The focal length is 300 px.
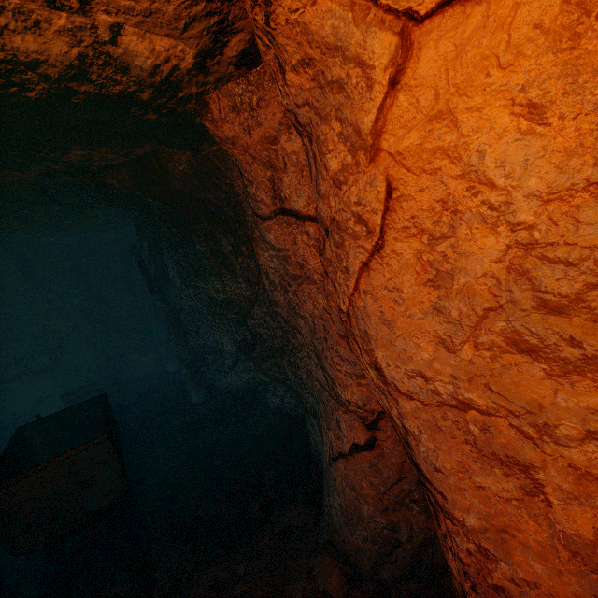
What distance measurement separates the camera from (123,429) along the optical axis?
6195 mm

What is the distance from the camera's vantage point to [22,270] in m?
7.75

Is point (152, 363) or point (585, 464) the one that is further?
point (152, 363)

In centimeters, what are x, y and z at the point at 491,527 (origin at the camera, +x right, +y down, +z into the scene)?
(103, 123, 161)

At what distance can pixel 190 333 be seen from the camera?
312 inches

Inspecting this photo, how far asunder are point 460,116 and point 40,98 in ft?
8.92

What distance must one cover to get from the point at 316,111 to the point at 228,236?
2527 millimetres

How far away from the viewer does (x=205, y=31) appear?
6.32ft

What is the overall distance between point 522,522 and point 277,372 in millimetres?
3990

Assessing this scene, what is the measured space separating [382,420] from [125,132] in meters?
3.72

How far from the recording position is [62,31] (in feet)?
5.81

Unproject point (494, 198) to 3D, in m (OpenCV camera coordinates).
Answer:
(0.89, -0.46, 1.36)

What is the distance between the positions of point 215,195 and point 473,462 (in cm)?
387

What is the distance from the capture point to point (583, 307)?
4.15 feet

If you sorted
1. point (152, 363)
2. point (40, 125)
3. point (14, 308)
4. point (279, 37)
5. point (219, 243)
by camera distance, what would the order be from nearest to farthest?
point (279, 37)
point (40, 125)
point (219, 243)
point (14, 308)
point (152, 363)

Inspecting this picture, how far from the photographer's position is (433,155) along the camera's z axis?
148 centimetres

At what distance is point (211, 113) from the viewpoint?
2.55m

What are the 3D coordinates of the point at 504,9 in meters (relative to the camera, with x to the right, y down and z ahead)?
(0.78, -1.09, 1.13)

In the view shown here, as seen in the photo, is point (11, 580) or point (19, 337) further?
point (19, 337)

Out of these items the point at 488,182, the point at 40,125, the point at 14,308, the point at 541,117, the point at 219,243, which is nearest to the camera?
the point at 541,117

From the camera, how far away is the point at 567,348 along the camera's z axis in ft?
4.39

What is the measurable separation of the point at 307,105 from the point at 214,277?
3.25 metres

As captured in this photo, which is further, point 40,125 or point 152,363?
point 152,363
